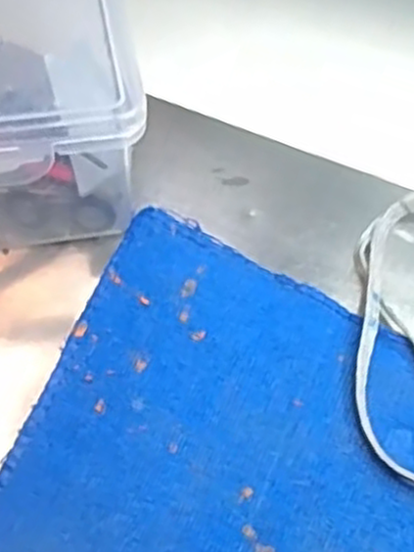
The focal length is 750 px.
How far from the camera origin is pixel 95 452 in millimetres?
221

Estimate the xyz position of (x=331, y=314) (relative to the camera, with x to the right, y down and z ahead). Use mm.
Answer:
(40, 13, 250)

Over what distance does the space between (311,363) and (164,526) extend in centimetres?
6.9

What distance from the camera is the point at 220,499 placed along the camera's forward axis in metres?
0.216

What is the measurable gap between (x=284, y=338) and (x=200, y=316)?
2.8cm

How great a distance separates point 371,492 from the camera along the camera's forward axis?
0.720 ft

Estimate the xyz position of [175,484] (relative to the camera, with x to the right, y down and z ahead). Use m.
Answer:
(-0.009, 0.061, 0.217)

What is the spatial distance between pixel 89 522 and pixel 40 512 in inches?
0.57

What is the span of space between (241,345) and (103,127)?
0.082m

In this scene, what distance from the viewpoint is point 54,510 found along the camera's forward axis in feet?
0.690

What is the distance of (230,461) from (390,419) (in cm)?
5.1

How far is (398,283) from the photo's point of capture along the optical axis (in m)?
0.260

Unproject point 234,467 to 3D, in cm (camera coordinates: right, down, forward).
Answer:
(0.8, 5.7, 22.1)

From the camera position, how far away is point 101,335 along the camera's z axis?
24.1 cm

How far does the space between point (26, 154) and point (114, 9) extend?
62mm

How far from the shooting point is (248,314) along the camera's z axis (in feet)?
0.814

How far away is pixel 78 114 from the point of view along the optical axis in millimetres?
212

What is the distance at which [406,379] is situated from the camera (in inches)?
9.42
